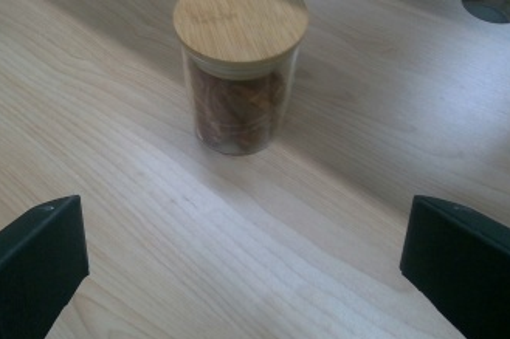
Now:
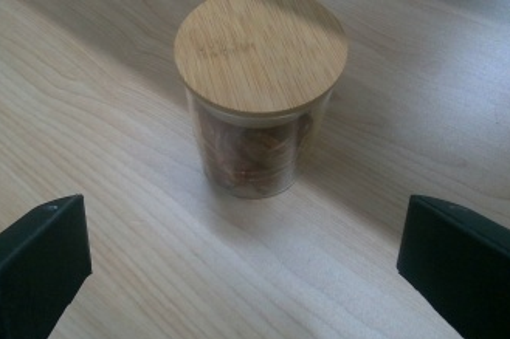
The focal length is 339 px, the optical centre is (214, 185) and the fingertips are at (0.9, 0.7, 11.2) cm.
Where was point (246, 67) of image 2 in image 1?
[229, 30]
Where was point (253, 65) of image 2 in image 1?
[235, 29]
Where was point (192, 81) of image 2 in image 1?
[188, 39]
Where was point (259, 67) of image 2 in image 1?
[239, 30]
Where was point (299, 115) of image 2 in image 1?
[271, 69]
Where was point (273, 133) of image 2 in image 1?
[251, 87]
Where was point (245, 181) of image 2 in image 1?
[229, 136]
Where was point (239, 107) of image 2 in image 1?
[223, 58]
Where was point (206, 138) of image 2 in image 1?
[197, 93]
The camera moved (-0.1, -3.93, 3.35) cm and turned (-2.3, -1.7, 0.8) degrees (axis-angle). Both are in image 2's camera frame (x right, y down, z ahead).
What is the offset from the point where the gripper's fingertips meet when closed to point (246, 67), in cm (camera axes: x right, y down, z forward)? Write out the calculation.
Match in image 1: (229, 30)
Lens distortion: small
With the camera's turn undone = (229, 30) rotated by (2.3, 1.7, -0.8) degrees = (237, 13)
Parallax in y = 13 − 67 = -54 px
Pixels from centre = 13 − 185 = -172 px
Depth = (focal length × move down − pixels from centre × move ahead) / parallax = (339 × (-3.93) − (-172) × 3.35) / (-54) = (-1332.27 − (-576.2)) / (-54) = -756.07 / (-54) = 14.0 cm
Right of the camera = (x − centre x) × depth / focal length = (246 − 214) × 14.0 / 339 = 1.3 cm
Down from the camera = (y − centre y) × depth / focal length = (67 − 185) × 14.0 / 339 = -4.9 cm
From the fingertips = (right, down, depth) − fingertips = (1.3, -4.9, 14.0) − (0.9, 0.7, 11.2) = (0.4, -5.6, 2.8) cm
Between the fingers? no
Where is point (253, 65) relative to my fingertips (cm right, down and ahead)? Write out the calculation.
Match in image 1: (235, 29)
Lens distortion: small
With the camera's turn undone = (235, 29) rotated by (2.3, 1.7, -0.8) degrees = (243, 11)
Parallax in y = 11 − 65 = -54 px
Pixels from centre = 11 − 185 = -174 px
Depth = (focal length × move down − pixels from centre × move ahead) / parallax = (339 × (-3.93) − (-174) × 3.35) / (-54) = (-1332.27 − (-582.9)) / (-54) = -749.37 / (-54) = 13.9 cm
Right of the camera = (x − centre x) × depth / focal length = (253 − 214) × 13.9 / 339 = 1.6 cm
Down from the camera = (y − centre y) × depth / focal length = (65 − 185) × 13.9 / 339 = -4.9 cm
From the fingertips = (right, down, depth) − fingertips = (1.6, -4.9, 13.9) − (0.9, 0.7, 11.2) = (0.7, -5.6, 2.7) cm
Between the fingers? no
